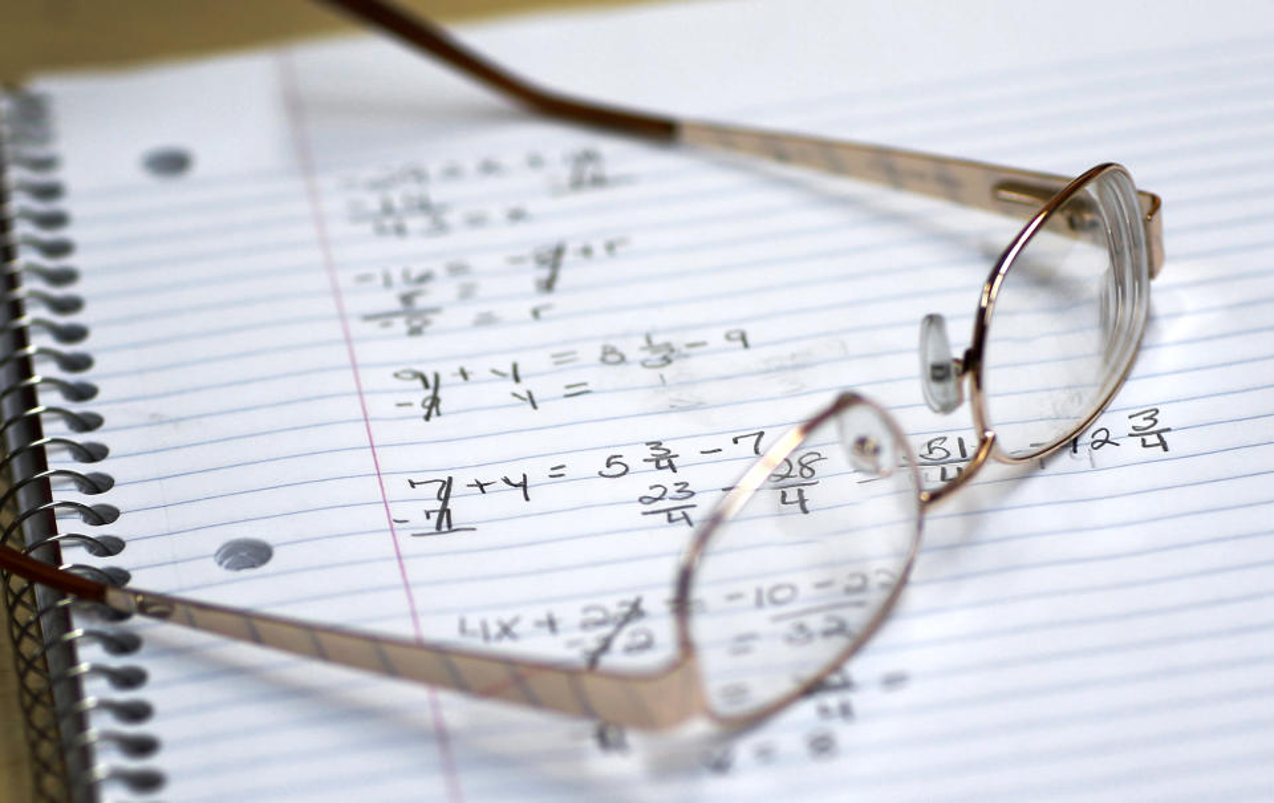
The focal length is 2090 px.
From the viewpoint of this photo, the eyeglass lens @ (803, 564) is 27.9 centimeters away.
